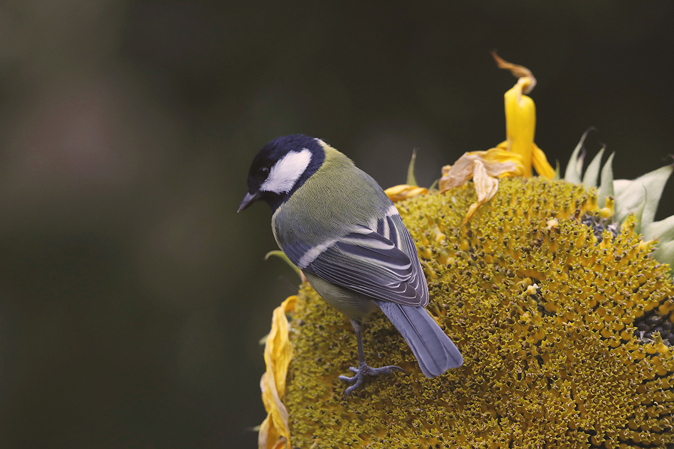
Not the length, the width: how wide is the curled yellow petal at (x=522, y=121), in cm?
1.3 centimetres.
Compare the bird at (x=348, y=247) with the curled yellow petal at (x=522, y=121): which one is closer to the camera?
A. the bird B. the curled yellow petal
A
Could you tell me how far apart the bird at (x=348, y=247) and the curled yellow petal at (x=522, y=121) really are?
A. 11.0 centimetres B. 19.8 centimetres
A
